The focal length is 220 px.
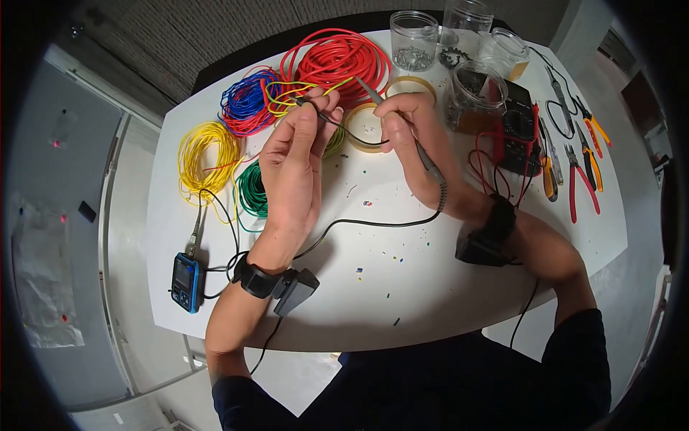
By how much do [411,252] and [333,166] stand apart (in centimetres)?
16.7

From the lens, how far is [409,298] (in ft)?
0.887

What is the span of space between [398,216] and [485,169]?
0.159 meters

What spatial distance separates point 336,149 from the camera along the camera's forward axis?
1.046 ft

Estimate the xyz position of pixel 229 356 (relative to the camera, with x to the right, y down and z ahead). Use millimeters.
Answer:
(-156, 195, 230)

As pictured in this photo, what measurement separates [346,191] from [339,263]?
0.100m

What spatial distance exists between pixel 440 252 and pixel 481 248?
0.060 m

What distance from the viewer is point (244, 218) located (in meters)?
0.336

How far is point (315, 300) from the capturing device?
29.6 centimetres

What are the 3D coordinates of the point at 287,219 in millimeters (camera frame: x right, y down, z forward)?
(-54, 4, 213)

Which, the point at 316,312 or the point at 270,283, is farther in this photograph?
the point at 316,312

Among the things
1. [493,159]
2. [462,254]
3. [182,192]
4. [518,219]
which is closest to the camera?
[518,219]

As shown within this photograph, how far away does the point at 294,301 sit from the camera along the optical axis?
0.250 meters

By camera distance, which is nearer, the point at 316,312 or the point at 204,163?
the point at 316,312

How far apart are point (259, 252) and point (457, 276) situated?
0.827 ft

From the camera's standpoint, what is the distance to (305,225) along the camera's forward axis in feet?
0.754

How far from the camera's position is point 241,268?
0.744 feet

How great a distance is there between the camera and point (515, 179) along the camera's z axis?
265 mm

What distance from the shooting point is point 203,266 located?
335mm

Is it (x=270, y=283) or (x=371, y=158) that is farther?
(x=371, y=158)

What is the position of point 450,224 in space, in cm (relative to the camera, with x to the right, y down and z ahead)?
(14.8, 1.2, 27.7)

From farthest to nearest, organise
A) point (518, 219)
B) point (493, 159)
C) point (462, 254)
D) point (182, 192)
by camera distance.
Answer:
point (182, 192)
point (493, 159)
point (462, 254)
point (518, 219)

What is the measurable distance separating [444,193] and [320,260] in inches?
7.48
